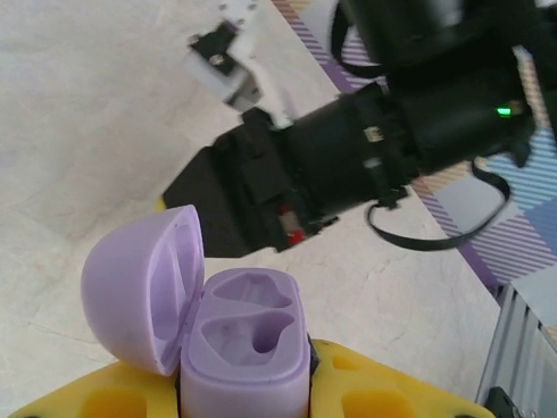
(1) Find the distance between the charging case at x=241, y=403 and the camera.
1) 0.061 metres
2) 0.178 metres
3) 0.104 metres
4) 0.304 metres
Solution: 1)
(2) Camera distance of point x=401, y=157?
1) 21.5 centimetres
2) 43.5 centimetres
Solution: 1)
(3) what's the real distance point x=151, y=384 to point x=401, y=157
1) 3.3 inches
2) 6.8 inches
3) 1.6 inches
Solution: 2)
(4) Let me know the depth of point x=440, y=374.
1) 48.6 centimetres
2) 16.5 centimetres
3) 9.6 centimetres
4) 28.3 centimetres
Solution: 1)
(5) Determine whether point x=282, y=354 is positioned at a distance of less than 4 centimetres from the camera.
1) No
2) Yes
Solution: 1)
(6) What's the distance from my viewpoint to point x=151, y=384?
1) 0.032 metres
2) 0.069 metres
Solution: 2)
